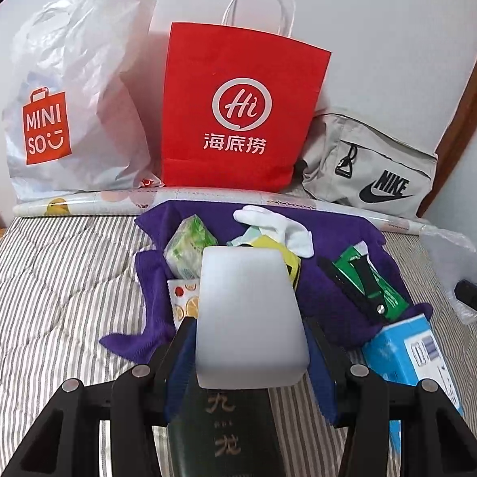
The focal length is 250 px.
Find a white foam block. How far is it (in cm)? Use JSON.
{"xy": [252, 342], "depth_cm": 10.3}
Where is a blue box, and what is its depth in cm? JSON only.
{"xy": [405, 353], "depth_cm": 21.4}
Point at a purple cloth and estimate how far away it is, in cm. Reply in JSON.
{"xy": [346, 328], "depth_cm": 28.0}
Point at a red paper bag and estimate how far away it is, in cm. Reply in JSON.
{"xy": [241, 91], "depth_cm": 28.8}
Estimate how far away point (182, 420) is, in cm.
14.1
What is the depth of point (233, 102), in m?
0.301
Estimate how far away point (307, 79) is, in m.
0.282
